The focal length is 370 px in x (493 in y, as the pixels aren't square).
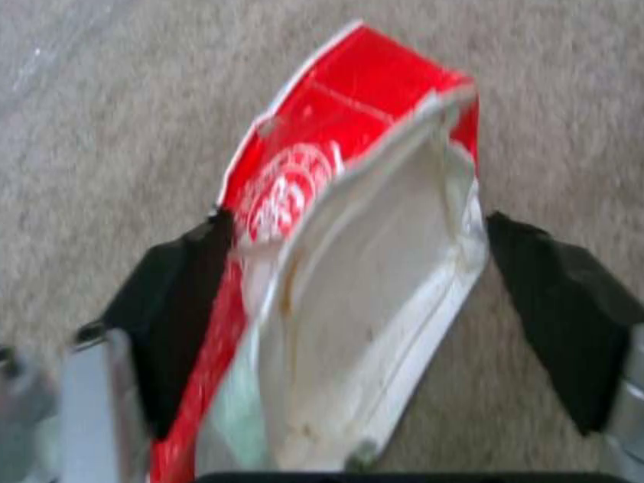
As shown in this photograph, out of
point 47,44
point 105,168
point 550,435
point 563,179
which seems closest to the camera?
point 550,435

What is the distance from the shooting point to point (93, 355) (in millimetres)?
73

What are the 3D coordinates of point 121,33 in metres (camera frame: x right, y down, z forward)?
(-0.128, -0.100, 0.239)

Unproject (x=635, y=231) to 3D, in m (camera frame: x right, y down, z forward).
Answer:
(0.115, -0.003, 0.132)

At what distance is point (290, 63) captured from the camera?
19.9cm

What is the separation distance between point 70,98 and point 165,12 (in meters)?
0.069

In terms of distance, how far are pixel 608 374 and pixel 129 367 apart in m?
0.101

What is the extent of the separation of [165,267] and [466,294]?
0.100 meters

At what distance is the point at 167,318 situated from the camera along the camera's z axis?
0.088 meters

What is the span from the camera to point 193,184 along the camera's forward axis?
0.609ft

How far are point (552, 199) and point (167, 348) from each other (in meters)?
0.141

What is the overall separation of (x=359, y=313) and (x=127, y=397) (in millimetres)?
73

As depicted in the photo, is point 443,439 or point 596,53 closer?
point 443,439

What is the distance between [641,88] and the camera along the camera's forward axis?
0.150 m

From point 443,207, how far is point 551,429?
2.54 inches

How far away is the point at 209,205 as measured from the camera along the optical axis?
17.9cm

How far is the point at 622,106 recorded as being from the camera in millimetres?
149

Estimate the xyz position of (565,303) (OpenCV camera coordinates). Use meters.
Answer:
(0.062, 0.012, 0.093)

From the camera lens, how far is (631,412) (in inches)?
2.98

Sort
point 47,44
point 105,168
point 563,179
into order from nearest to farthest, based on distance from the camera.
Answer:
point 563,179 < point 105,168 < point 47,44

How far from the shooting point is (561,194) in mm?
143

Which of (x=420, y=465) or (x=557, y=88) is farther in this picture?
(x=557, y=88)
